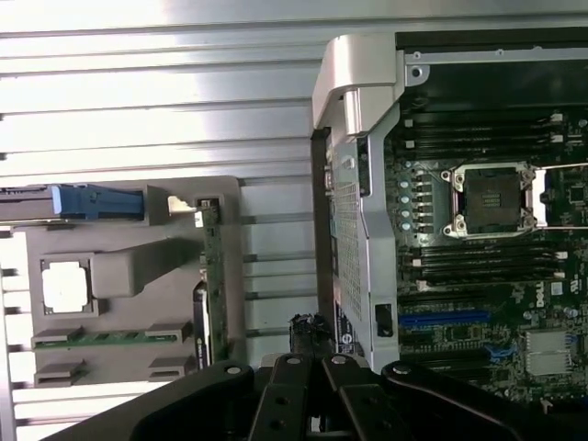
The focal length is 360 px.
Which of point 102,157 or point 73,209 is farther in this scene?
point 102,157

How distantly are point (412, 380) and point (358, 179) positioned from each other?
147mm

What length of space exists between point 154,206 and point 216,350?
14.6 cm

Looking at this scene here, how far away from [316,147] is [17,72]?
12.46 inches

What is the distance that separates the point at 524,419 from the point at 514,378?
1.199ft

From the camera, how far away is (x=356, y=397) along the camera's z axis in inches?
3.37

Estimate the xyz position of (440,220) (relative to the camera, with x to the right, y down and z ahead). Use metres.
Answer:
(0.149, -0.005, 0.364)

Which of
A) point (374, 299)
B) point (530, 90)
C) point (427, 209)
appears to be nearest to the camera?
point (374, 299)

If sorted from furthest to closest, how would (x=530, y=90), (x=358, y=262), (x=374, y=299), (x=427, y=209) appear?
(x=427, y=209) > (x=530, y=90) > (x=358, y=262) > (x=374, y=299)

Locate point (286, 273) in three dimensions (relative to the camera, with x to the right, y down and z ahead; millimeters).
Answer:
(-7, 51, 381)

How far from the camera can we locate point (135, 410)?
0.263ft

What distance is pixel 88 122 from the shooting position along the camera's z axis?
1.214 feet

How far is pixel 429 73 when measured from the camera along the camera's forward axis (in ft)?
0.74

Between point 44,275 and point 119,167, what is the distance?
128 mm

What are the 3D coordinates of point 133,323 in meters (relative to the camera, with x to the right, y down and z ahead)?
(-0.165, 0.102, 0.371)

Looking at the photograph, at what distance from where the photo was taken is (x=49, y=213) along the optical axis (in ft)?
0.71

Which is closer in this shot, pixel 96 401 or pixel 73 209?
pixel 73 209

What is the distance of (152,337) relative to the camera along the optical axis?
1.155ft

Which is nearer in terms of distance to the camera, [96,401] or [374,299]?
[374,299]

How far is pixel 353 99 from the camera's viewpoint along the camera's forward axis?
0.21 metres

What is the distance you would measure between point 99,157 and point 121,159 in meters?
0.02

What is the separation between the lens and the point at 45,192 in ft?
0.72

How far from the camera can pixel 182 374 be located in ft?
1.15
